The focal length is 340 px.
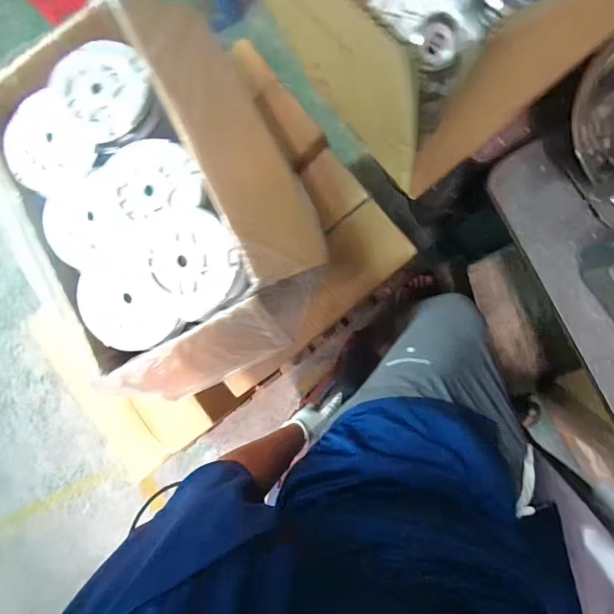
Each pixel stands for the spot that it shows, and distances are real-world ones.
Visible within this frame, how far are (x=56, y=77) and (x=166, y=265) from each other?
0.949 feet

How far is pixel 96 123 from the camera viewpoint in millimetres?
441

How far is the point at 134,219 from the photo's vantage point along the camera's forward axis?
44.6cm

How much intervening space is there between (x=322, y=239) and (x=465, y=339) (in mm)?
257

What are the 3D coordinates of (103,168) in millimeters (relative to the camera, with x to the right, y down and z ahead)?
(-274, -186, 456)

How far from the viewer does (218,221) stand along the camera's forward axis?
436 millimetres

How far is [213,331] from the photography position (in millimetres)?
436

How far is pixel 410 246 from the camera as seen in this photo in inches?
22.56

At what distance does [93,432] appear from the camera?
55.72 inches

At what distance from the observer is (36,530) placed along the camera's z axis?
150.5 centimetres

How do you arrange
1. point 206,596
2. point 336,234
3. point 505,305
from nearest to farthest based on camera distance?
point 206,596 → point 336,234 → point 505,305

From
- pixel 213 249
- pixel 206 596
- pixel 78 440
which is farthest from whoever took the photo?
pixel 78 440

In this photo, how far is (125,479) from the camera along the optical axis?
57.46 inches

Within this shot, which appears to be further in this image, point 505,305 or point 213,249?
point 505,305

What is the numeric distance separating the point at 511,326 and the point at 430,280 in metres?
0.255

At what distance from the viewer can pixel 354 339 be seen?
1099 mm

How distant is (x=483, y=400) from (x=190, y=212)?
1.569ft

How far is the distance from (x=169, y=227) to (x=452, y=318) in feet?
1.371

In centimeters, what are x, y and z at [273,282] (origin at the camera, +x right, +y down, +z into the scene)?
(-4.3, -3.1, 43.3)

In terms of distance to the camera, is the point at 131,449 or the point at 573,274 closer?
the point at 573,274

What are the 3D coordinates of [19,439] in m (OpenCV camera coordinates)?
(-1.275, 0.588, 1.503)

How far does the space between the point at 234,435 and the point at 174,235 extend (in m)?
1.027

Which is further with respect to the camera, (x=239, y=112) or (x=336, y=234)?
(x=336, y=234)
